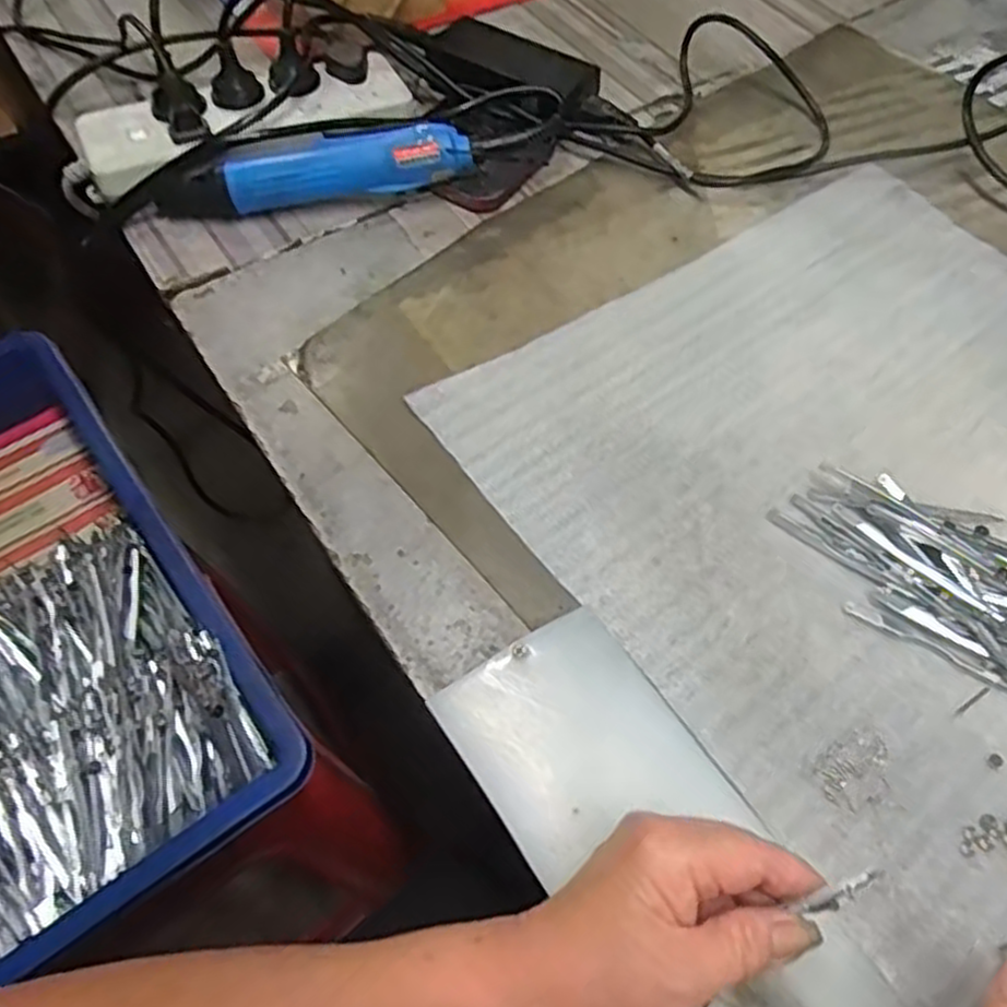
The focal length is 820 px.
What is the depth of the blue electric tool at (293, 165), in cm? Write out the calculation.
Edge pixels: (150, 194), (471, 147)
True size across the line of sight ~ 22.8 cm
Apparent size = sqrt((471 - 150)**2 + (194 - 147)**2) = 324 px
Depth = focal length * true size / apparent size = 820 * 22.8 / 324 = 57.7 cm
